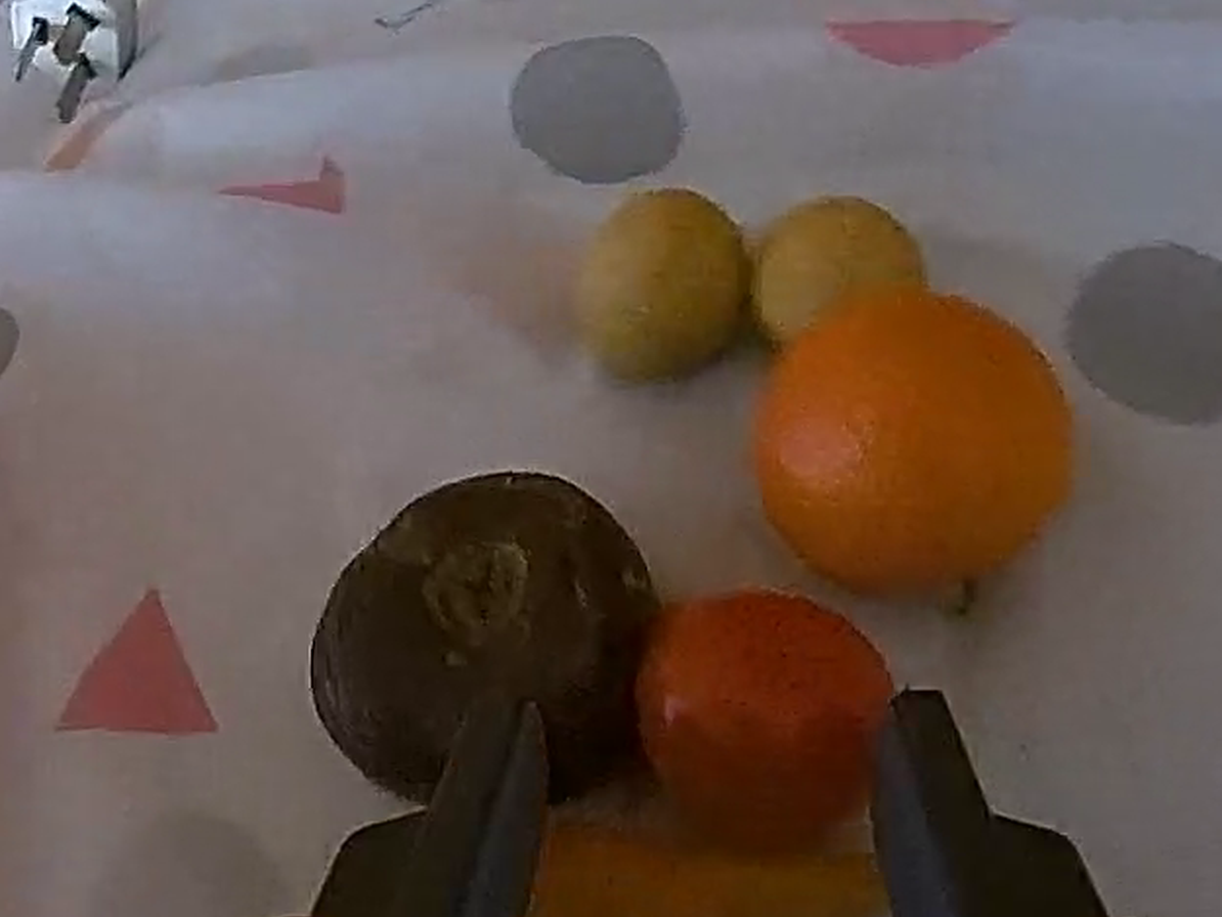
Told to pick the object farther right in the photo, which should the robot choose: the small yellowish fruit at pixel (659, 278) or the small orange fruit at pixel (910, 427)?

The small orange fruit.

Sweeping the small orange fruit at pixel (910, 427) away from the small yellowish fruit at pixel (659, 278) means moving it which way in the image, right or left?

Right.

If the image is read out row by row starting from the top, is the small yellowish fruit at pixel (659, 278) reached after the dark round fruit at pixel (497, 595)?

No.

